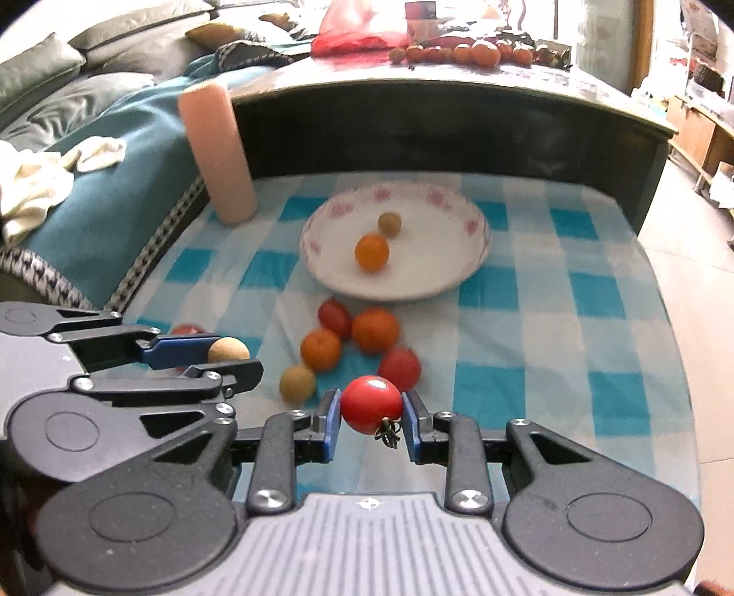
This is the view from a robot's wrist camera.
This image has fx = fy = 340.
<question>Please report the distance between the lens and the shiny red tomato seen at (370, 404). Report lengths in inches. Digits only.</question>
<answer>5.3</answer>
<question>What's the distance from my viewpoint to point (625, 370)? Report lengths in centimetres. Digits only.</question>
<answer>22.5</answer>
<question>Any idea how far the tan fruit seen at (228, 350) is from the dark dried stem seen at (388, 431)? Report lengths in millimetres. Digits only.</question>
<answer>104</answer>
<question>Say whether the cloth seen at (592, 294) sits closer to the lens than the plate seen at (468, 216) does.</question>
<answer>Yes</answer>
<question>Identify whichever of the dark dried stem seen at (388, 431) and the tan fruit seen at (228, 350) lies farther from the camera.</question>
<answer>tan fruit</answer>
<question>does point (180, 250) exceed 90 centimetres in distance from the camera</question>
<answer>No</answer>
